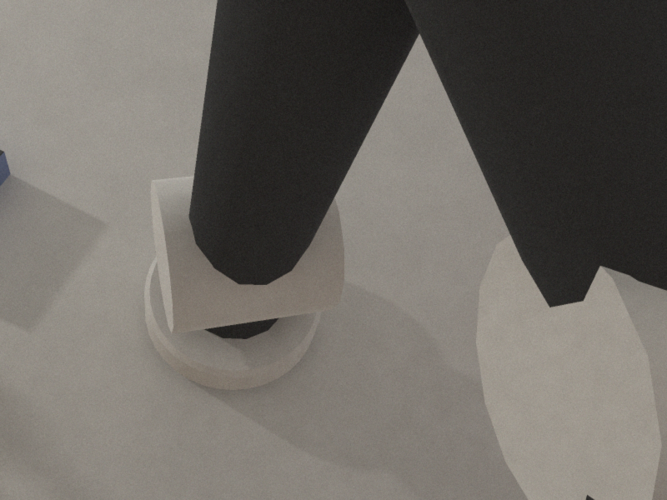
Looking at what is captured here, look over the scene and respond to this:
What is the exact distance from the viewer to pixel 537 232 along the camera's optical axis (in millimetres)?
237

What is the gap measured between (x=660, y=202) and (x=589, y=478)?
90 millimetres

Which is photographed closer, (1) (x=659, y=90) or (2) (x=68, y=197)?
(1) (x=659, y=90)

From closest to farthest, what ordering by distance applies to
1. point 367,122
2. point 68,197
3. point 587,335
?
point 587,335 → point 367,122 → point 68,197

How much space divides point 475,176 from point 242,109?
467 mm

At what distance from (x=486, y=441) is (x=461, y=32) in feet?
1.599

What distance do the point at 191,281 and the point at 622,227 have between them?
335 mm

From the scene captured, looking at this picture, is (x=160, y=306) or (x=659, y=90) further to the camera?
(x=160, y=306)

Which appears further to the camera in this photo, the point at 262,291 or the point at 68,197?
the point at 68,197

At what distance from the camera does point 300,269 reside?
0.527 meters

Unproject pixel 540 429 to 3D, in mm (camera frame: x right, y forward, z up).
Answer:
(70, 273, -61)

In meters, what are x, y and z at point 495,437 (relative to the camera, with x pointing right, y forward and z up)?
(0.130, 0.644, -0.150)

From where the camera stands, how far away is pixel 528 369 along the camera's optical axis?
276mm

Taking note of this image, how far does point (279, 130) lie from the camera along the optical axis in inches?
13.34

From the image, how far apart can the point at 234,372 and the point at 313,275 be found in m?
0.114

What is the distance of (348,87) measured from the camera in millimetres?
308

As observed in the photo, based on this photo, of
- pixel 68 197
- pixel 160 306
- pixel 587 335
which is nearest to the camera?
pixel 587 335

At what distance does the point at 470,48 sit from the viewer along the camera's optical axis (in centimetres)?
21.1

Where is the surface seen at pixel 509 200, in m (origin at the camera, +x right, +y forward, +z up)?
(0.052, 0.239, 0.015)

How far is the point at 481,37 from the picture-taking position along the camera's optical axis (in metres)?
0.207

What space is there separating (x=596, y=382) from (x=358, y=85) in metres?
0.143

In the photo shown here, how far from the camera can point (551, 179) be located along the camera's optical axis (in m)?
0.220

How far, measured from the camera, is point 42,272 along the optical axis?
641mm
